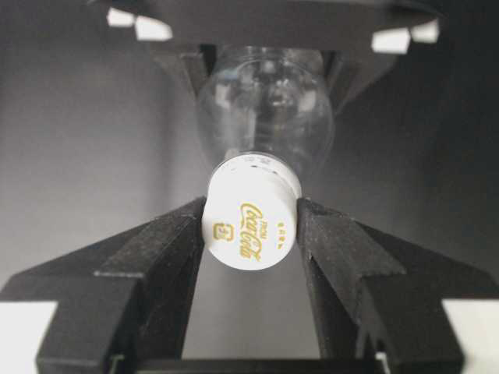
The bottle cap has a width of 31mm.
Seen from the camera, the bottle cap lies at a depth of 172mm.
